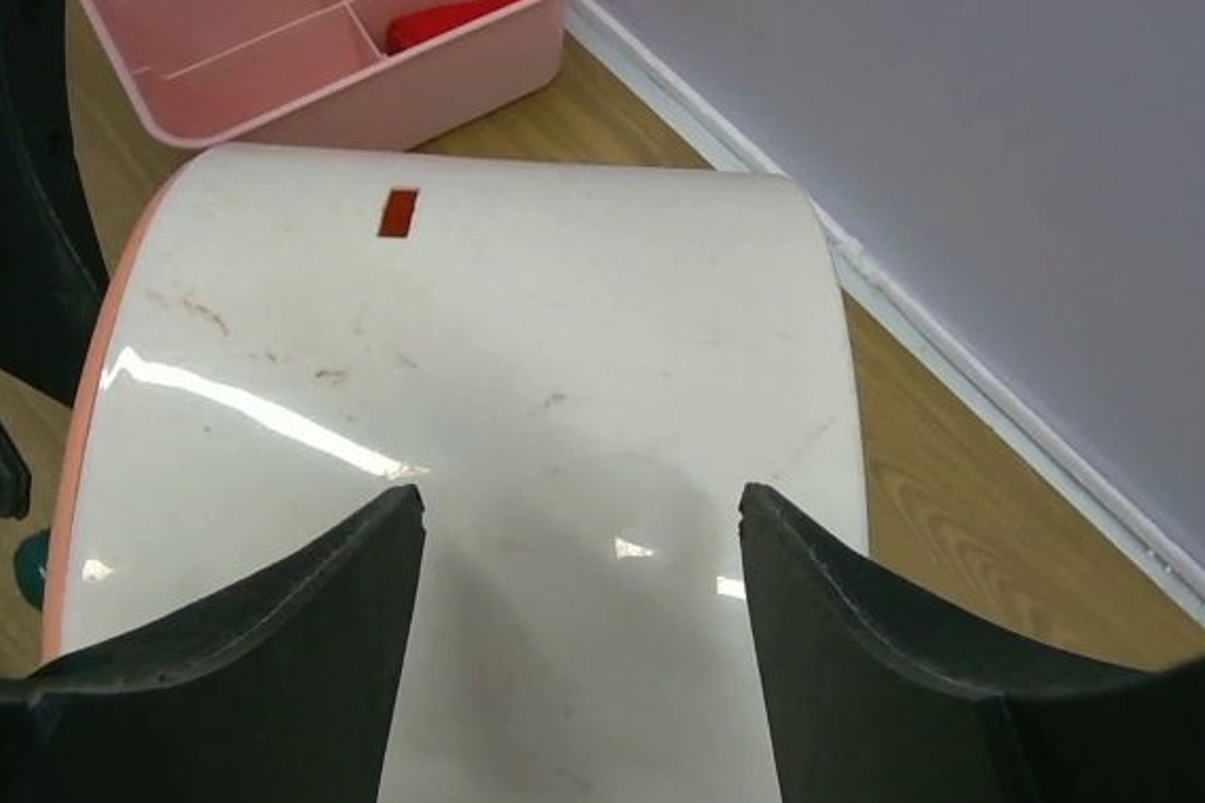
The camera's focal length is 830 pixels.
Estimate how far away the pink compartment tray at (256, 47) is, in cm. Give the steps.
Real size ≈ 23.8 cm
Edge pixels: (89, 16), (563, 16)
Size in pixels = 563 - 89 = 474 px
Depth = focal length × real size / size in pixels = 830 × 23.8 / 474 = 41.7 cm
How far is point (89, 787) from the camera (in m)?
0.06
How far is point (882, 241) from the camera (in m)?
0.47
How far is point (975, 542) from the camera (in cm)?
42.7
